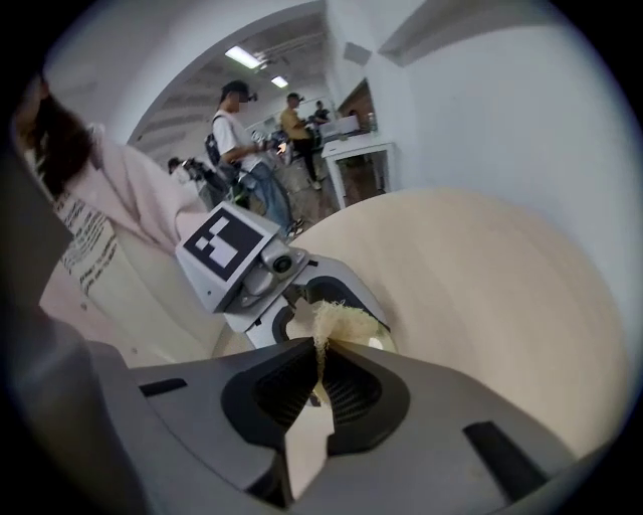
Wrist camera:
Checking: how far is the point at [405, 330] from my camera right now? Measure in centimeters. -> It's roughly 17.6 centimeters from the lens.
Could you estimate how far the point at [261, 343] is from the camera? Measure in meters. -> Roughly 0.104 meters from the viewpoint.
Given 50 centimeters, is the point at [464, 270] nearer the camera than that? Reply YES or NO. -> YES.
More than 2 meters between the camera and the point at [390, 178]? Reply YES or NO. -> NO.
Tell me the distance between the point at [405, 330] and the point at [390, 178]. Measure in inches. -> ~48.8 inches
